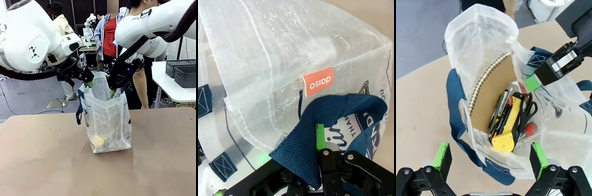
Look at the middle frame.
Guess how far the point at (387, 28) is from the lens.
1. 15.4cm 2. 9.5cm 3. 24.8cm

3

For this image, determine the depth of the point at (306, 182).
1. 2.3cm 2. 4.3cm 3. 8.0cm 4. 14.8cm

3

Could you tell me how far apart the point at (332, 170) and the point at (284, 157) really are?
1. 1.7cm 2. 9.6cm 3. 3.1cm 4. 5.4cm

3

